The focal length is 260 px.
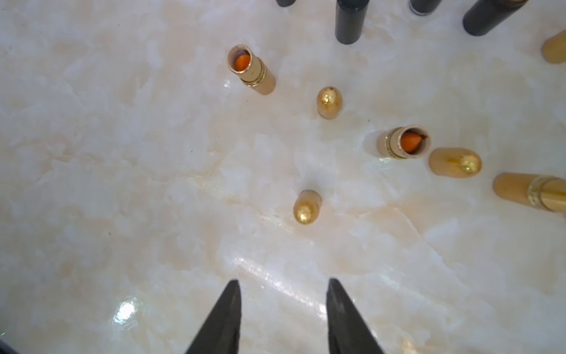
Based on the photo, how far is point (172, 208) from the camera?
0.222 metres

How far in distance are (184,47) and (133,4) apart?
0.209 feet

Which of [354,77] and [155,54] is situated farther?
[155,54]

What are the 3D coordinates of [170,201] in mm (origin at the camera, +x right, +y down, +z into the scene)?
(-97, 18, 222)

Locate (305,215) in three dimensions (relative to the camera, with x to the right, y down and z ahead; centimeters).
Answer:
(1.4, 2.2, 16.5)

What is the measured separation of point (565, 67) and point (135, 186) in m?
0.334

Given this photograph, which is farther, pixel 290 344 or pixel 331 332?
pixel 290 344

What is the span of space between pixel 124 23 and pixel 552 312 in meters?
0.386

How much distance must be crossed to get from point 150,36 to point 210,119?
3.52 inches

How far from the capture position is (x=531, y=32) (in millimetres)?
165

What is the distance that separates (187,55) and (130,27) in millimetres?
62

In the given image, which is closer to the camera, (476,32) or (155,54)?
(476,32)

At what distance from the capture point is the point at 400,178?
18.7 centimetres

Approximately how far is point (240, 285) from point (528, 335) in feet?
0.667

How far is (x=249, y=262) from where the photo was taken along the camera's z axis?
0.698 feet

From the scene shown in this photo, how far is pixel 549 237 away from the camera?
17.4 centimetres

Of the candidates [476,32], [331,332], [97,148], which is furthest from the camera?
[97,148]

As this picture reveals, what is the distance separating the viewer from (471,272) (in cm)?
18.5

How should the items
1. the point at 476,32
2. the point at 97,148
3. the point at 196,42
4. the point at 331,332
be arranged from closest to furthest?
1. the point at 331,332
2. the point at 476,32
3. the point at 196,42
4. the point at 97,148

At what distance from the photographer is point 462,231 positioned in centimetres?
18.3

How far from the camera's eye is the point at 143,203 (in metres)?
0.227

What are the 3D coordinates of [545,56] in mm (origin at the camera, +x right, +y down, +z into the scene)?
(175, -75, 163)

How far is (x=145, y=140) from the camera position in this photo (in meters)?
0.222
